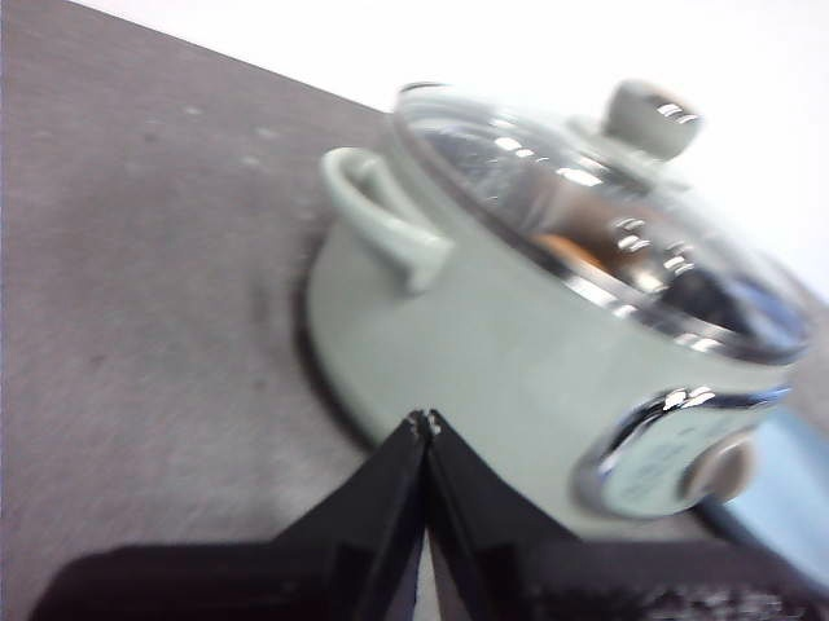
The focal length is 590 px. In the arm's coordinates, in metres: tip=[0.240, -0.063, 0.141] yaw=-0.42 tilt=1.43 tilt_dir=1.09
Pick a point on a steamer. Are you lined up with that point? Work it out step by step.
Steamer: pixel (492, 349)
Going straight down, the gripper lands: below the picture
Gap right in the picture ~ 0.039 m
Gap up in the picture ~ 0.089 m
Picture right, in the arm's axes = (cos(yaw), sin(yaw)) = (cos(-0.42), sin(-0.42)) = (0.913, -0.408)
Picture up, in the arm's axes = (-sin(yaw), cos(yaw)) = (0.408, 0.913)
Move = gap right * picture right + gap up * picture up = 0.039 * (0.913, -0.408) + 0.089 * (0.408, 0.913) = (0.072, 0.065) m
New position = tip + move = (0.240, -0.063) + (0.072, 0.065) = (0.312, 0.002) m
Length of the move = sqrt(0.072**2 + 0.065**2) = 0.097 m
Lined up (within 0.02 m)? 0.097 >= 0.02, so no
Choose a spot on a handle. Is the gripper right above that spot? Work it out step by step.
Handle: pixel (382, 227)
Going straight down, the gripper lands: below the picture
Gap right in the picture ~ -0.018 m
Gap up in the picture ~ 0.104 m
Picture right, in the arm's axes = (cos(yaw), sin(yaw)) = (cos(-0.42), sin(-0.42)) = (0.913, -0.408)
Picture up, in the arm's axes = (-sin(yaw), cos(yaw)) = (0.408, 0.913)
Move = gap right * picture right + gap up * picture up = -0.018 * (0.913, -0.408) + 0.104 * (0.408, 0.913) = (0.026, 0.102) m
New position = tip + move = (0.240, -0.063) + (0.026, 0.102) = (0.266, 0.039) m
Length of the move = sqrt(0.026**2 + 0.102**2) = 0.105 m
Lined up (within 0.02 m)? 0.105 >= 0.02, so no
